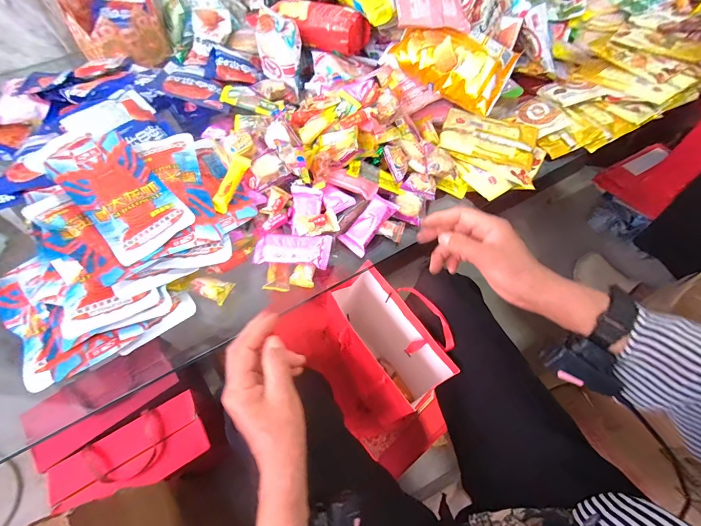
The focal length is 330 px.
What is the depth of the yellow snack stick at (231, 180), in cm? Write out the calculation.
Edge pixels: (243, 156), (216, 211)
Actual span ≈ 8.4 cm
Span in pixels = √((243 − 216)² + (211 − 156)²) = 61 px
Depth = focal length × actual span / span in pixels = 330 × 8.4 / 61 = 45.4 cm
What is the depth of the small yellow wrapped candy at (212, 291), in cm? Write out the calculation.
Edge pixels: (193, 279), (227, 297)
Actual span ≈ 5.1 cm
Span in pixels = √((227 − 193)² + (297 − 279)²) = 38 px
Depth = focal length × actual span / span in pixels = 330 × 5.1 / 38 = 44.3 cm
